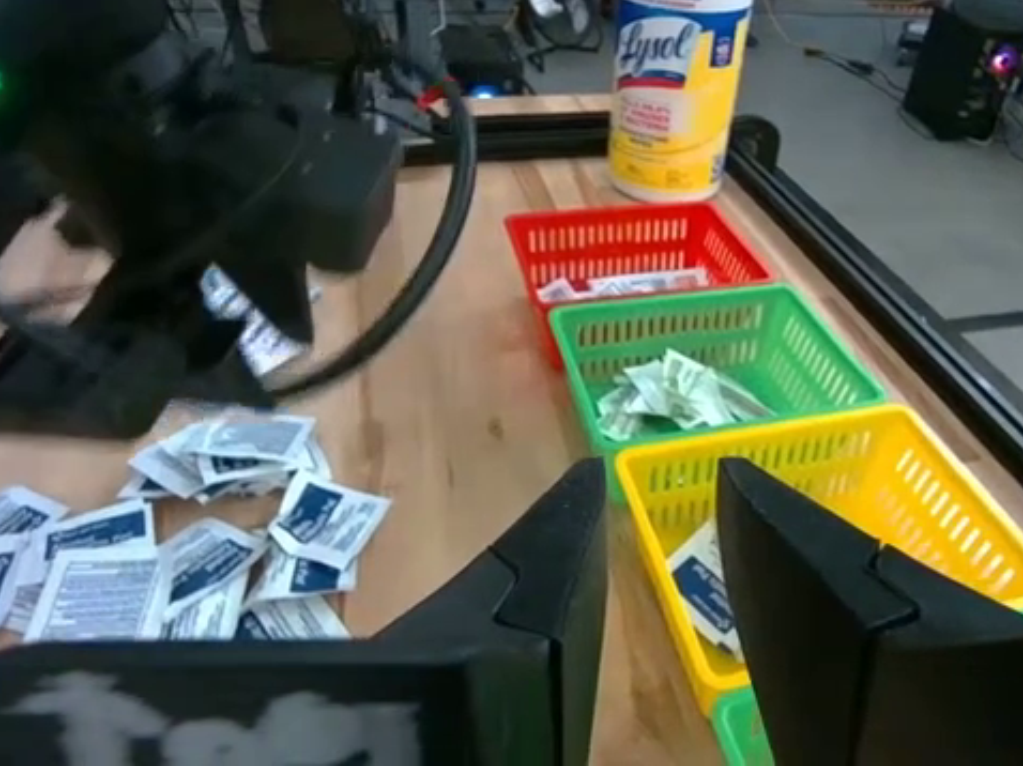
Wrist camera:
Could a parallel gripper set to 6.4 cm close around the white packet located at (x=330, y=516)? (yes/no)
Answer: Yes.
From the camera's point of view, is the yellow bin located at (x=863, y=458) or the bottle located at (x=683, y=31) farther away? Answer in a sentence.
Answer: The bottle, it's more distant.
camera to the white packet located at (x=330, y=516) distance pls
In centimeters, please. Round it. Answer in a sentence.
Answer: Its depth is about 33 cm.
